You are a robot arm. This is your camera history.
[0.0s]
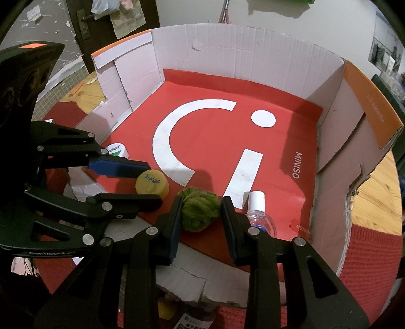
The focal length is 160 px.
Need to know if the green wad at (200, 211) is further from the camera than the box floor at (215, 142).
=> No.
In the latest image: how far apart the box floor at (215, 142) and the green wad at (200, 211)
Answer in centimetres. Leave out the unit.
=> 8.9
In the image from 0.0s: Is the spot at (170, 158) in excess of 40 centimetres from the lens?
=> No.
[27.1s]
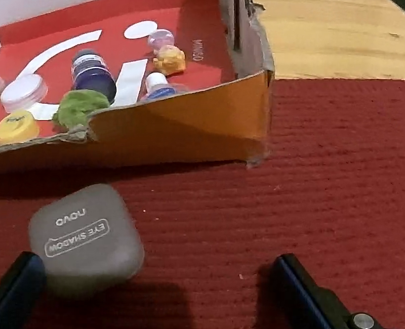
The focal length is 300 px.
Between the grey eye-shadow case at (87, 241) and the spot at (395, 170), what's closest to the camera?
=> grey eye-shadow case at (87, 241)
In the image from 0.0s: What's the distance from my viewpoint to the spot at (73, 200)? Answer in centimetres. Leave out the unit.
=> 7.0
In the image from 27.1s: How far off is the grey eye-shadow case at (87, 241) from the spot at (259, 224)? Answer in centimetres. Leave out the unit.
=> 7.6
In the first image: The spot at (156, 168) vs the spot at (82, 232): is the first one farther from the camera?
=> Yes.
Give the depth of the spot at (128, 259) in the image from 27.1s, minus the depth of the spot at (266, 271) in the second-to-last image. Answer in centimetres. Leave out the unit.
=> 6.5
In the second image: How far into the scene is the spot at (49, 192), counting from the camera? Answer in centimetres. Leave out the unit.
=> 15.6
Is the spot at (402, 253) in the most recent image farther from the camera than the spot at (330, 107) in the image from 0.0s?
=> No.
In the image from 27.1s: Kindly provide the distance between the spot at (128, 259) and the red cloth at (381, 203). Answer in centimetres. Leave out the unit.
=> 12.4
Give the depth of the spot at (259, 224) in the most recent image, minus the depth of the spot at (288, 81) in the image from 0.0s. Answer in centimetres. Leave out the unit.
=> -2.0
